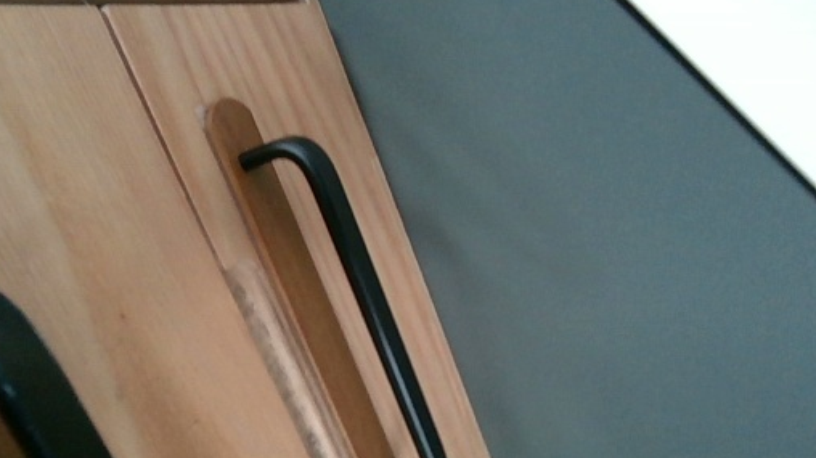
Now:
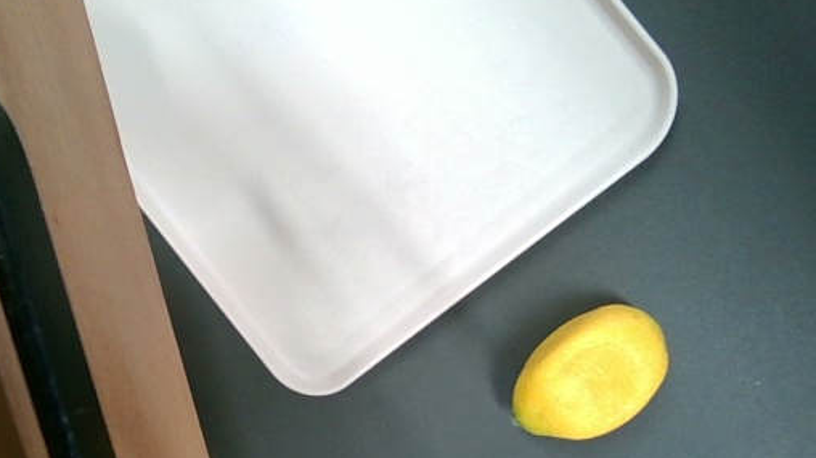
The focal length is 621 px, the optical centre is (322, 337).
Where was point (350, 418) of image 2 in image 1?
out of view
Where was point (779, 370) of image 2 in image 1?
out of view
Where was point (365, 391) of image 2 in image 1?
out of view
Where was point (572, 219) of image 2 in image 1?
out of view
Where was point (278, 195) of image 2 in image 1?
out of view
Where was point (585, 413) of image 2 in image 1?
out of view
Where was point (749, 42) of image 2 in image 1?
out of view
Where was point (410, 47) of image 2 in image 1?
out of view
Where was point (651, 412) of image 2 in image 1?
out of view
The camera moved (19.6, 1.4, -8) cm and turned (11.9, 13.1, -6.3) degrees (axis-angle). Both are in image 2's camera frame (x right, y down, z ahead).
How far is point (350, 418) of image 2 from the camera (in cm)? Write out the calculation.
In image 1: out of view, so can't triangulate
Estimated depth ≈ 39.2 cm
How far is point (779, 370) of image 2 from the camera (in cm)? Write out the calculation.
In image 1: out of view, so can't triangulate
Estimated depth ≈ 31.9 cm
